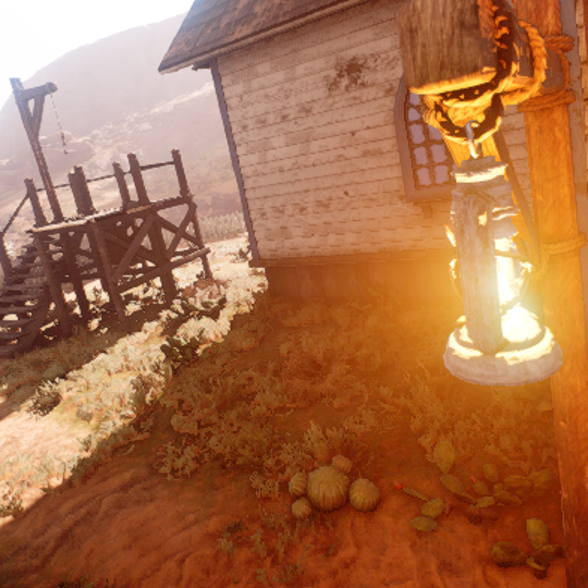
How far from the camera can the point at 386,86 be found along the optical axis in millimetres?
7191

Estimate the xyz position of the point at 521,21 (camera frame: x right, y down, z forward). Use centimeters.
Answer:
(59, -70, 115)

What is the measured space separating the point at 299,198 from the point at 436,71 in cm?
814

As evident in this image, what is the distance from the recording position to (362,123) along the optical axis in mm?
7609

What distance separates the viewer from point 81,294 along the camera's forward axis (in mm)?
11251

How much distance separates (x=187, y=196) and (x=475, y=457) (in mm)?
9465

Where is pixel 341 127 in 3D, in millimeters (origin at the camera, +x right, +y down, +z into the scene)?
(818, -2829, 7828)

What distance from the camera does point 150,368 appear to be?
798 centimetres

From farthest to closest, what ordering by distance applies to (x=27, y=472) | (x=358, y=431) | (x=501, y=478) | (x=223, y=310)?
(x=223, y=310)
(x=27, y=472)
(x=358, y=431)
(x=501, y=478)

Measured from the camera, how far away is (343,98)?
25.1 feet

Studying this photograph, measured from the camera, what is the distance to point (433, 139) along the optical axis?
16565 millimetres

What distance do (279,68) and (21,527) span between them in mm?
7294

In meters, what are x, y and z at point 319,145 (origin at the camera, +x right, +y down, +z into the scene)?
(0.46, -2.62, 8.17)

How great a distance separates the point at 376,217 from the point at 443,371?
10.4 ft

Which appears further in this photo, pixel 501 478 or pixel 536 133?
pixel 501 478

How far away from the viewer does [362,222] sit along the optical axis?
8.25 m

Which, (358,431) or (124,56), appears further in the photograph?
(124,56)

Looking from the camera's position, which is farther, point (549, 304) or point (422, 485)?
point (422, 485)

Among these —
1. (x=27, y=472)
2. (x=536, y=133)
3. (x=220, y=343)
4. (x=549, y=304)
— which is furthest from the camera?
(x=220, y=343)

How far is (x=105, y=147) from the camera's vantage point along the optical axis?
177 feet

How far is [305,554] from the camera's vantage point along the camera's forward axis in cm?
377

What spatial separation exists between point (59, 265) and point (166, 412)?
627 cm

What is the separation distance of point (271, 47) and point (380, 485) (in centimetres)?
712
